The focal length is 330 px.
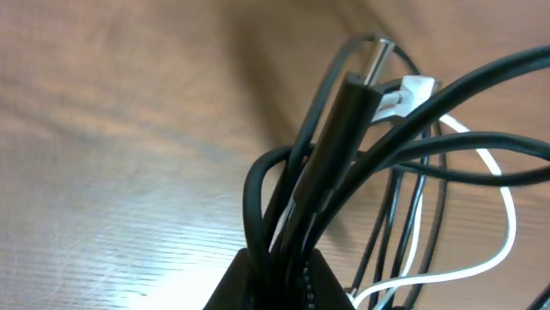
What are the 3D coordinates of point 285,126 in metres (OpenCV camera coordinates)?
(0.007, -0.021, 0.241)

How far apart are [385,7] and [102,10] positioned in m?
0.20

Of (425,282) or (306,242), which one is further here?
(425,282)

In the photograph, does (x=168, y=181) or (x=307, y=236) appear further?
(x=168, y=181)

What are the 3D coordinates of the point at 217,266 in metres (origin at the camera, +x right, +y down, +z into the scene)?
(-0.042, 0.081, 0.239)

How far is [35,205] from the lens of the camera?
213 millimetres

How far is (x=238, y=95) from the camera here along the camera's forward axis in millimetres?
233

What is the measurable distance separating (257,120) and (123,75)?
0.311 ft

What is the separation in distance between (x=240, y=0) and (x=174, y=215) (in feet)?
0.52

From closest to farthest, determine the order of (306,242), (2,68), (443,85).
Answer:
(306,242) → (2,68) → (443,85)

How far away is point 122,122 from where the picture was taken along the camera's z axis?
0.22 metres

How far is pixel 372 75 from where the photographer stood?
253 millimetres

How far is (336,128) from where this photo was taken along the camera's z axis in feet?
0.27

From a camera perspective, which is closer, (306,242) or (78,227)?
(306,242)

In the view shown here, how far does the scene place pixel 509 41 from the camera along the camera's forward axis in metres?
0.27

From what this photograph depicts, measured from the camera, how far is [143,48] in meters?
0.22

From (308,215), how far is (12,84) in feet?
0.72

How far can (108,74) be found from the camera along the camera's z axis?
0.708 ft

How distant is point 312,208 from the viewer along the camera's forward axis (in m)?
0.09

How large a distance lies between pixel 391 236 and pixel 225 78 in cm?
17.9

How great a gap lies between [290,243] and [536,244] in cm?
31.9

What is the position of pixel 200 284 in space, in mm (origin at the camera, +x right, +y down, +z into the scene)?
(-54, 94, 237)

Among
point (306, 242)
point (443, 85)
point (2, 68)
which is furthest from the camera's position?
point (443, 85)
